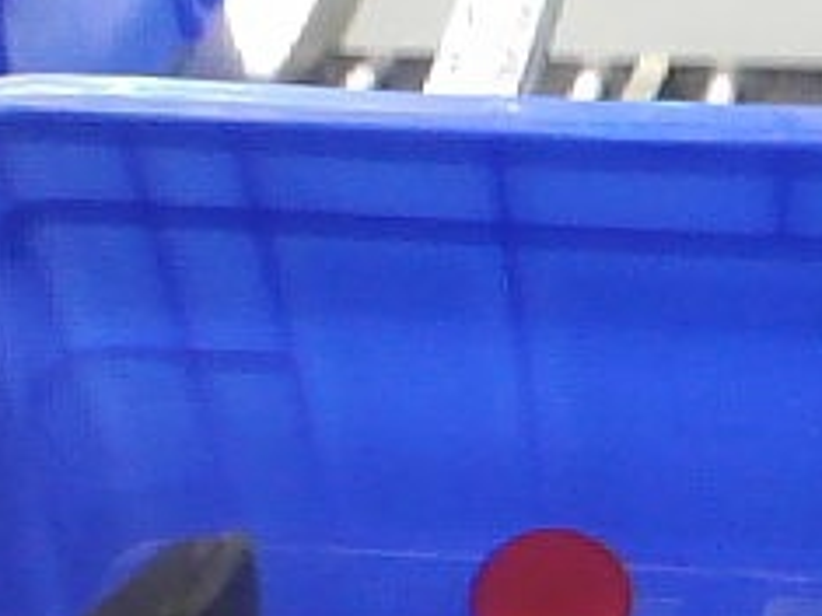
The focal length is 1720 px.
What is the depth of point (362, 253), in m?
0.440
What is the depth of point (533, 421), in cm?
47.0
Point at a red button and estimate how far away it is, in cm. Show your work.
Position in the image: (547, 596)
Edges: (473, 600), (631, 600)
Size in the image = 631 - 473 = 158 px
True size ~ 3.7 cm
Distance from the camera = focal length * true size / size in the image = 1720 * 3.7 / 158 = 40.3 cm
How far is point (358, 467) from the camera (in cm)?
48.8
